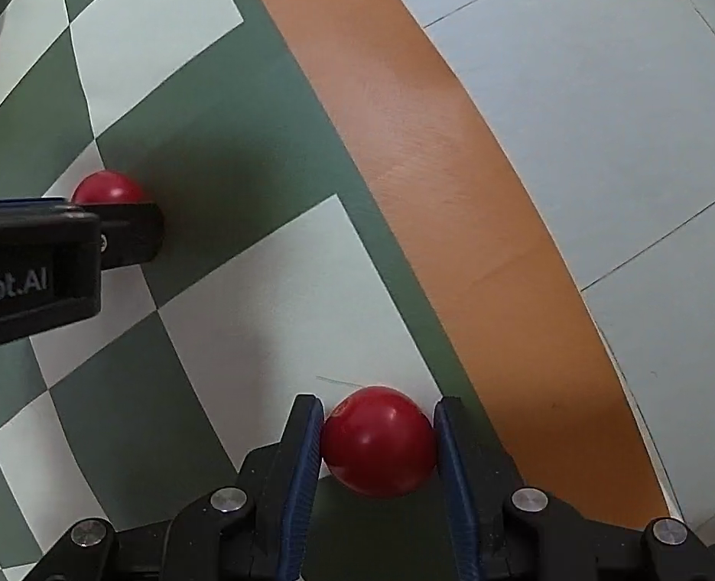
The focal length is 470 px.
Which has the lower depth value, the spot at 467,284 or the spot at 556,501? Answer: the spot at 556,501
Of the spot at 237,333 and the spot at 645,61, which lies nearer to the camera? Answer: the spot at 237,333
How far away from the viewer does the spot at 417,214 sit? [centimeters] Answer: 13.2 cm
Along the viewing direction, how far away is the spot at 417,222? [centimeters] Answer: 13.2 cm
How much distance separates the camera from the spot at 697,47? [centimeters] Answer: 69.3 cm
